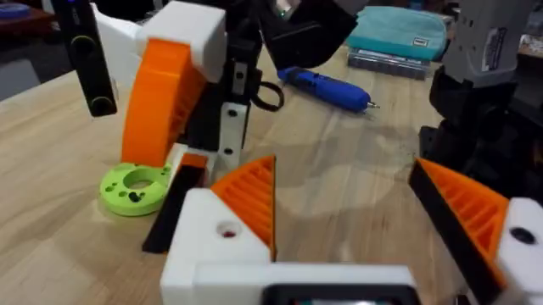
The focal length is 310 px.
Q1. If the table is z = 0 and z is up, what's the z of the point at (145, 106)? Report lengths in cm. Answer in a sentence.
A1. Its height is 21.8 cm.

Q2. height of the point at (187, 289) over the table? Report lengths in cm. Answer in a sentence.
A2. Its height is 20.0 cm.

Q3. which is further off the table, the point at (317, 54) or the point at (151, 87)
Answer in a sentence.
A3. The point at (151, 87) is higher.

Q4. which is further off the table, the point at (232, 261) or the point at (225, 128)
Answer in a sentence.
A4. It's the point at (232, 261).

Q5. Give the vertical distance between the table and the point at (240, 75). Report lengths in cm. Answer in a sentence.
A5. It's 19.7 cm up.

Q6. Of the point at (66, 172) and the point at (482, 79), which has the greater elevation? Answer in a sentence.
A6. It's the point at (482, 79).

